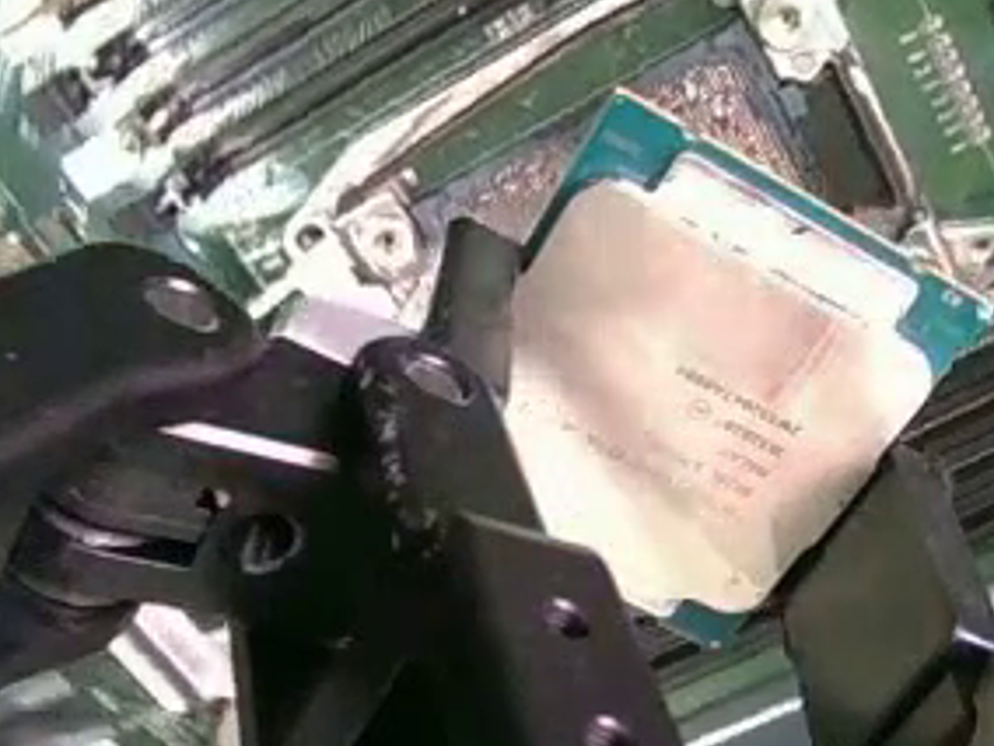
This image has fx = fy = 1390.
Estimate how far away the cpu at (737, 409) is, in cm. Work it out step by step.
Actual span ≈ 4.4 cm
Edges: (519, 280), (862, 484)
Apparent span = √((862 − 519)² + (484 − 280)²) = 399 px
Distance = focal length × actual span / apparent span = 1390 × 4.4 / 399 = 15.3 cm
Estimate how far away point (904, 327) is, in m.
0.144
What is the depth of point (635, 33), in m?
0.208
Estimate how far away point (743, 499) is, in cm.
15.3
